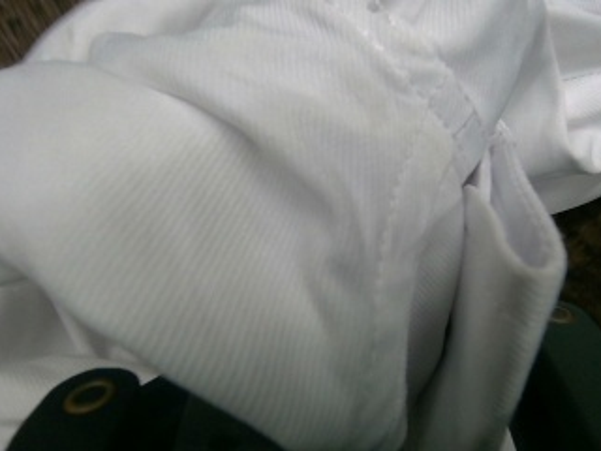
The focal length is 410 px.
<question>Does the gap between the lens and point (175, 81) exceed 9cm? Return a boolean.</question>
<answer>False</answer>
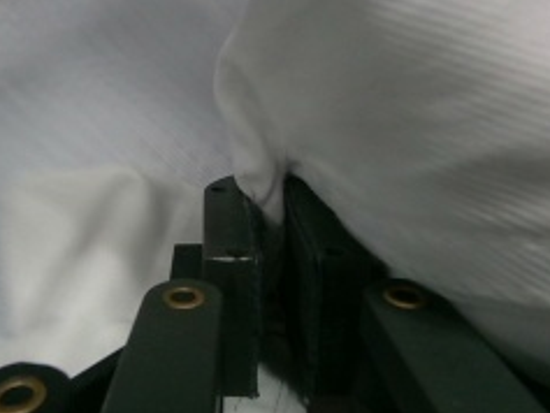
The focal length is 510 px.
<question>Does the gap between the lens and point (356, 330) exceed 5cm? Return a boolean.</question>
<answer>True</answer>
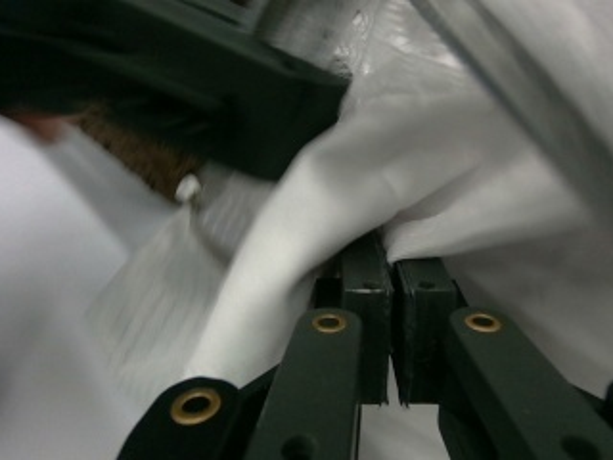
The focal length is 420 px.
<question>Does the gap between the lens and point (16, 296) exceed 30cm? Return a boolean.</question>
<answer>False</answer>
